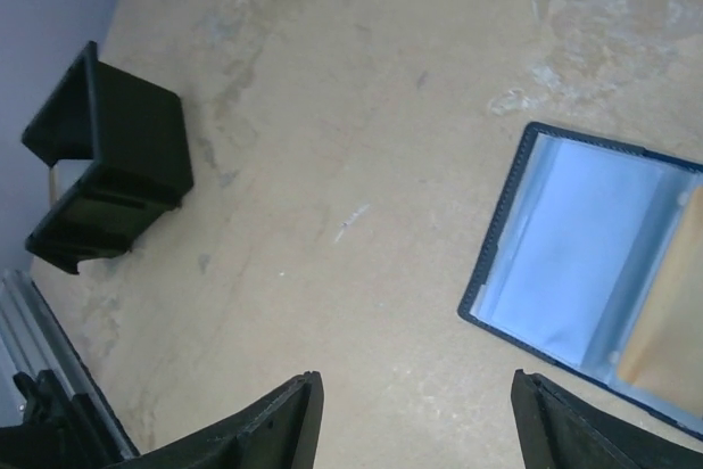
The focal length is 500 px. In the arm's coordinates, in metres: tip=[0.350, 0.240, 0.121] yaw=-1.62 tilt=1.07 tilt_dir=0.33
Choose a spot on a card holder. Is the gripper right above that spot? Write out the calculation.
Card holder: pixel (672, 274)
Where the gripper would land: (545, 352)
Gap right in the picture: about 0.056 m
Gap up in the picture: about 0.033 m
Picture right, in the arm's axes = (cos(yaw), sin(yaw)) = (cos(-1.62), sin(-1.62)) = (-0.049, -0.999)
Picture up, in the arm's axes = (-sin(yaw), cos(yaw)) = (0.999, -0.049)
Move = gap right * picture right + gap up * picture up = 0.056 * (-0.049, -0.999) + 0.033 * (0.999, -0.049) = (0.030, -0.058) m
New position = tip + move = (0.350, 0.240) + (0.030, -0.058) = (0.380, 0.182) m
Distance to move = sqrt(0.030^2 + (-0.058)^2) = 0.065 m
Lined up (within 0.02 m)? 0.065 >= 0.02, so no
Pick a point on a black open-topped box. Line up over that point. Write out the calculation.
Black open-topped box: pixel (109, 121)
Where the gripper would land: (545, 352)
Gap right in the picture: about -0.313 m
Gap up in the picture: about 0.170 m
Picture right, in the arm's axes = (cos(yaw), sin(yaw)) = (cos(-1.62), sin(-1.62)) = (-0.049, -0.999)
Picture up, in the arm's axes = (-sin(yaw), cos(yaw)) = (0.999, -0.049)
Move = gap right * picture right + gap up * picture up = -0.313 * (-0.049, -0.999) + 0.170 * (0.999, -0.049) = (0.185, 0.304) m
New position = tip + move = (0.350, 0.240) + (0.185, 0.304) = (0.535, 0.544) m
Distance to move = sqrt(0.185^2 + 0.304^2) = 0.356 m
Already lined up (within 0.02 m)? 0.356 >= 0.02, so no
